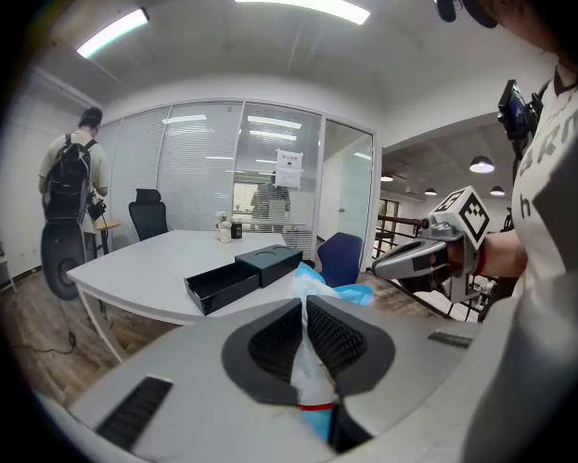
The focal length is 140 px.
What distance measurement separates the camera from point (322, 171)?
1756 mm

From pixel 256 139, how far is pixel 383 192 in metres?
4.114

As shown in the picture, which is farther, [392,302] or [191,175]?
[191,175]

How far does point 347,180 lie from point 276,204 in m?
1.155

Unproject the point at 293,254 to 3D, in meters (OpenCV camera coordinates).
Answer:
(0.018, 0.093, 0.556)

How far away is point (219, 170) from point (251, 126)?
696mm

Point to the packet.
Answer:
[321,287]

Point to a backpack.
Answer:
[74,179]

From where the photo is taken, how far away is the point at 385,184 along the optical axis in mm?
3775

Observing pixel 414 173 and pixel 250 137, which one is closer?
pixel 250 137

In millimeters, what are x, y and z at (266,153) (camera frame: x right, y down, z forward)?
(-289, -978, 1611)

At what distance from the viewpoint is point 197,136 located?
55.47 inches

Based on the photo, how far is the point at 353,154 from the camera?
6.150 feet

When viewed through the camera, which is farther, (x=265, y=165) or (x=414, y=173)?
(x=414, y=173)

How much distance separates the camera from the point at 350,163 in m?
1.898

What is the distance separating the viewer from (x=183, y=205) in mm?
1550

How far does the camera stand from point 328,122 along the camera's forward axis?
5.517 ft

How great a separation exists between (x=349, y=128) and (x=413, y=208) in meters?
3.821

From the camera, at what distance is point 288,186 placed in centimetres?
173.8
